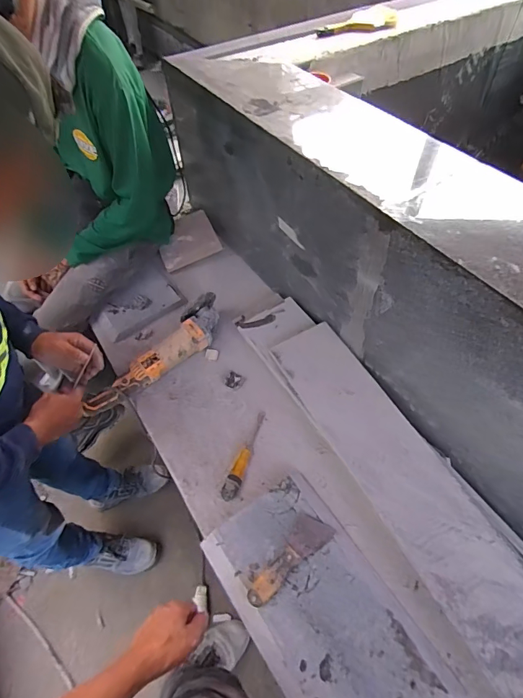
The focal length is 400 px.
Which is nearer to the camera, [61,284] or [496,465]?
[496,465]

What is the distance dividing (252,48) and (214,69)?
0.211 metres

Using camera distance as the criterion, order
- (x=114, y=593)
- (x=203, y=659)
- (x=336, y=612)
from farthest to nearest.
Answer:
1. (x=114, y=593)
2. (x=203, y=659)
3. (x=336, y=612)

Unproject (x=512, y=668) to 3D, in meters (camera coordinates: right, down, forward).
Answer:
(0.340, 0.433, 0.541)

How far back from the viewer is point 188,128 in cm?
112.1

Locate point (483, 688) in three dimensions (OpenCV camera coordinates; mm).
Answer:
(329, 502, 590)

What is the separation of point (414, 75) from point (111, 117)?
3.239 feet

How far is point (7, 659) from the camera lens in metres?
1.269

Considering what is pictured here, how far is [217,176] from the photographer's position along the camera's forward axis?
1.119 meters

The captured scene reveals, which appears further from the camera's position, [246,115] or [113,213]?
[113,213]

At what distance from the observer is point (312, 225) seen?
30.53 inches

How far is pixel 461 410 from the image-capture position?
665 mm

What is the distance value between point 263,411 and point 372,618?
16.29 inches

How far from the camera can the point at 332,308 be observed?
861 millimetres

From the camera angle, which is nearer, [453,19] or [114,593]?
[453,19]

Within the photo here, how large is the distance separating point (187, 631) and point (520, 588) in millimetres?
495

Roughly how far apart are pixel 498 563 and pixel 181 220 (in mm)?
1119

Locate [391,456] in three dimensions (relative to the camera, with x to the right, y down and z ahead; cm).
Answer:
(23.0, 19.1, 70.8)

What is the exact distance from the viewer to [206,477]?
795 millimetres

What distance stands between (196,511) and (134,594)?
0.876 metres

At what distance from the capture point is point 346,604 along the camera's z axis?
2.098 ft

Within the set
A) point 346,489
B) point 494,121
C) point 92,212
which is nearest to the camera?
point 346,489

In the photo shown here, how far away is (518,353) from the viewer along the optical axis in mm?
508
